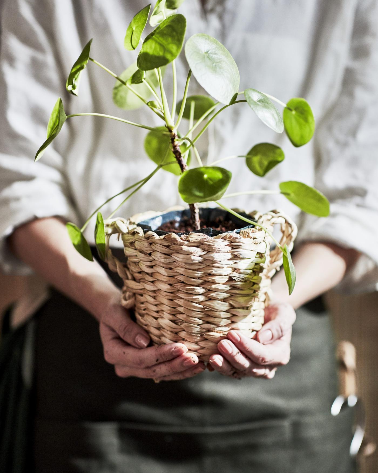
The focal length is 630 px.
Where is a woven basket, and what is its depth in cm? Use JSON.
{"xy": [197, 280], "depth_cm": 67.0}
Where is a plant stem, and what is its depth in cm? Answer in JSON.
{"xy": [119, 119], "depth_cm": 65.0}
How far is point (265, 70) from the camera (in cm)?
94.7
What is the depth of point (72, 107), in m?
0.985
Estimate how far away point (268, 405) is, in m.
1.000
